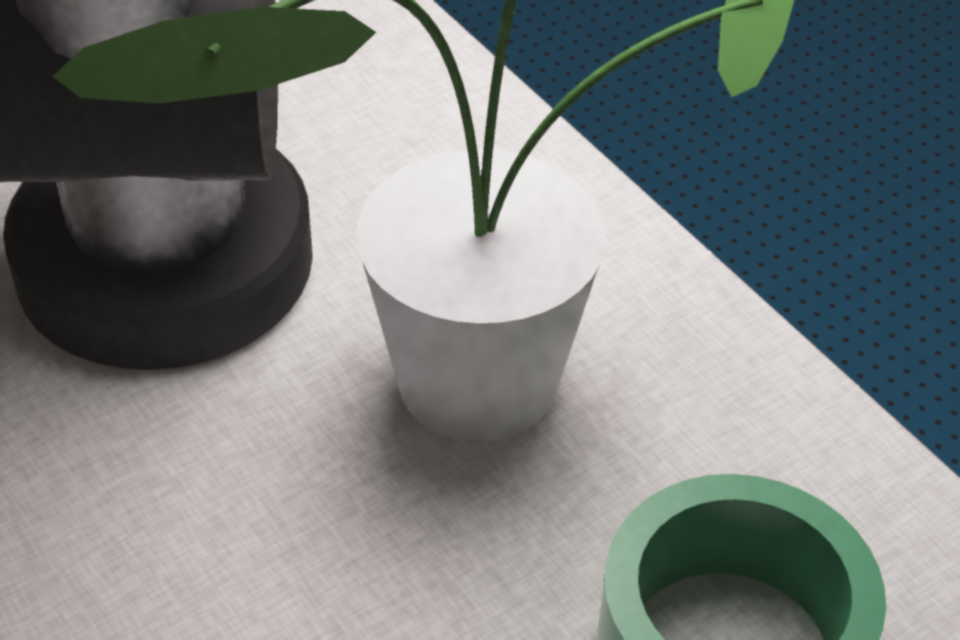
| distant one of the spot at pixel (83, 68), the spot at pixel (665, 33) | the spot at pixel (665, 33) |
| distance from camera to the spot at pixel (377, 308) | 67.8 cm |
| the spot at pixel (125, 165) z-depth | 67.5 cm |
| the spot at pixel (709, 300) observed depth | 77.2 cm |
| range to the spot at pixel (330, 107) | 86.0 cm |
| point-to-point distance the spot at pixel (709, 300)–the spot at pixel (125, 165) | 26.7 cm |
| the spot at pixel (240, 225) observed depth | 75.0 cm |
